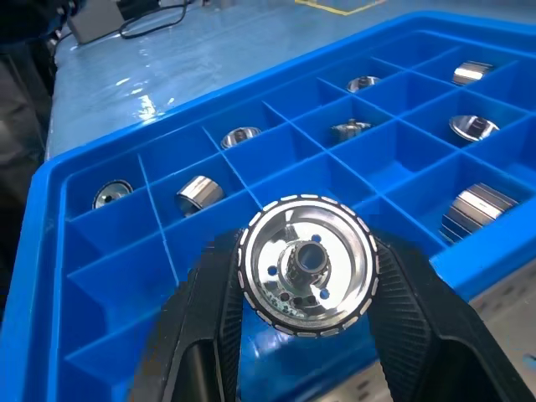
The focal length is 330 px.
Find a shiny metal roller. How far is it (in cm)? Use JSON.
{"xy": [202, 192], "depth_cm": 20.7}
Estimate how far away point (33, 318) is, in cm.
13.3
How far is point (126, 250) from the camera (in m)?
0.18
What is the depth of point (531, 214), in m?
0.12
